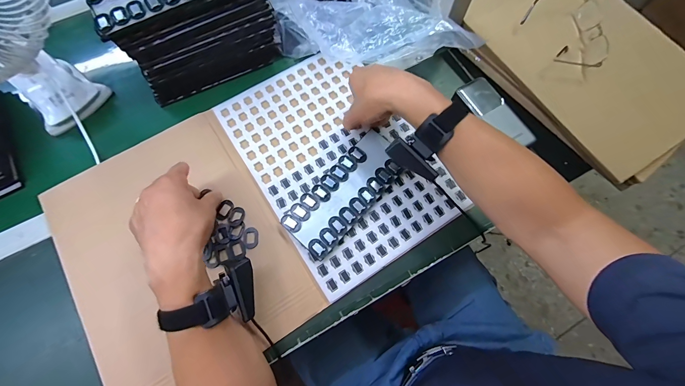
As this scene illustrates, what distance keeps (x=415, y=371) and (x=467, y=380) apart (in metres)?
0.099

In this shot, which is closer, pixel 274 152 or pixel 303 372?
pixel 274 152

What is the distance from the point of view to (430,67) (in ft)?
1.729

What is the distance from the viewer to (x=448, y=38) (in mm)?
445

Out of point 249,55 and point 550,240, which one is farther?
point 249,55

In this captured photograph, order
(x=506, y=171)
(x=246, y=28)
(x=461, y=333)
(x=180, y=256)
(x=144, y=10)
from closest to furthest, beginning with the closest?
(x=180, y=256) < (x=506, y=171) < (x=144, y=10) < (x=246, y=28) < (x=461, y=333)

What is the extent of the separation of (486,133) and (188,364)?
15.51 inches

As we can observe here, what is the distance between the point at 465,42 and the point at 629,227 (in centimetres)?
133.6

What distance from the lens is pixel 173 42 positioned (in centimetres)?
40.4

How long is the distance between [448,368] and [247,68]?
0.580 m

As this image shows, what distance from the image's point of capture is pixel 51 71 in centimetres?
45.0

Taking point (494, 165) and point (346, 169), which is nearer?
point (494, 165)

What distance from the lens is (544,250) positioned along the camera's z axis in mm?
309

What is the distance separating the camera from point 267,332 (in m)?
0.371

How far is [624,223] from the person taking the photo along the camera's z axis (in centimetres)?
123.2

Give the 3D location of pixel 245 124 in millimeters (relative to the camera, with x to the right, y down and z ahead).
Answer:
(-154, -109, 472)

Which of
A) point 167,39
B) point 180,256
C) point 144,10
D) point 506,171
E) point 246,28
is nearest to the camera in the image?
point 180,256

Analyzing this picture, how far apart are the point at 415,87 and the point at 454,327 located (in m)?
0.394

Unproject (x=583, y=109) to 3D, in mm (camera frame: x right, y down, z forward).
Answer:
(508, -175, 622)

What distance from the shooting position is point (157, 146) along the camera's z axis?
18.44 inches

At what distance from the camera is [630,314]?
241 mm

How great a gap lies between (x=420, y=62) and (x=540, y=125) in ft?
0.732

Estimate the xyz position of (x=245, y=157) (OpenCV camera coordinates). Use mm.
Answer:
(-149, -55, 454)
